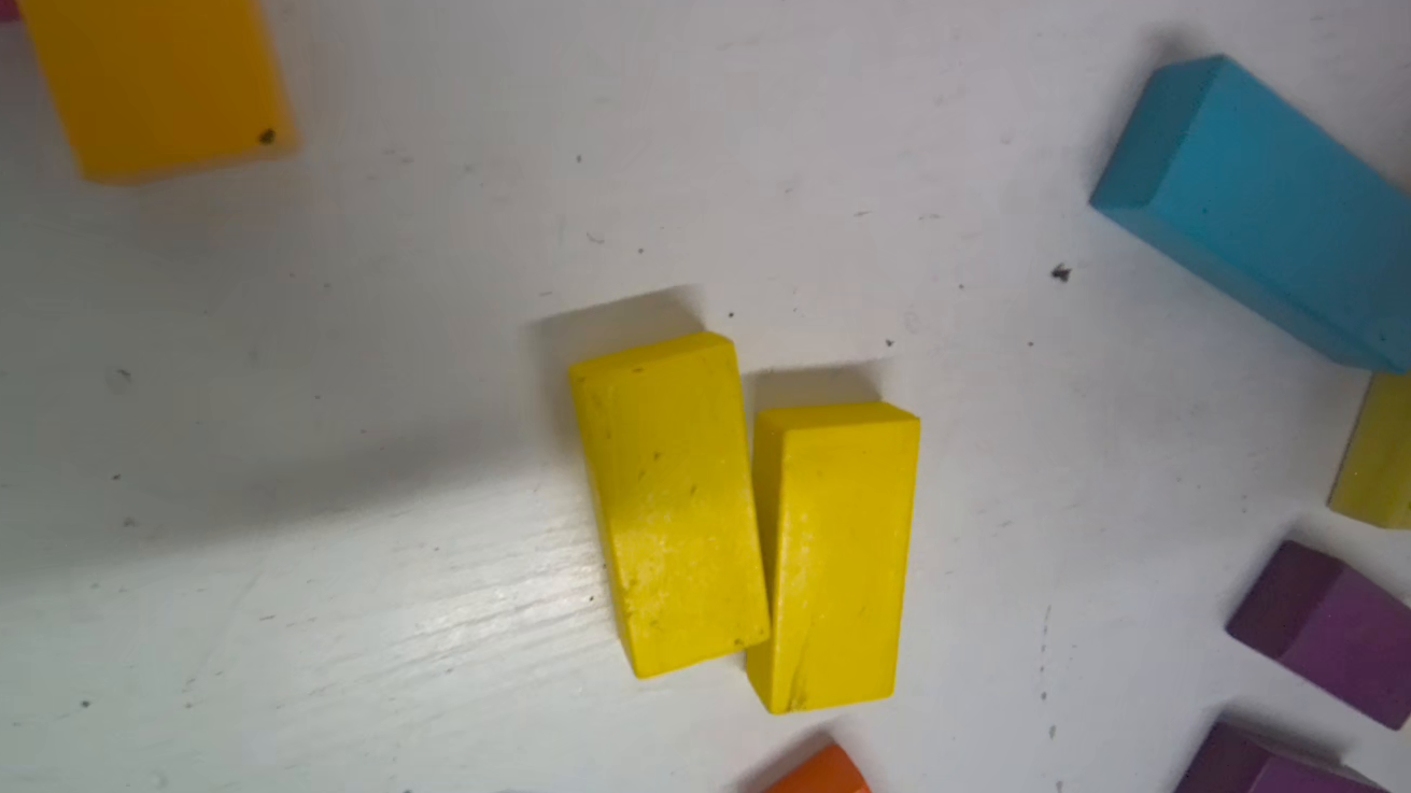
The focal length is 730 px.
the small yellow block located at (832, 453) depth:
14.3 cm
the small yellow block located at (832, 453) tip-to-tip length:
6.2 cm
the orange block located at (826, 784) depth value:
17.2 cm
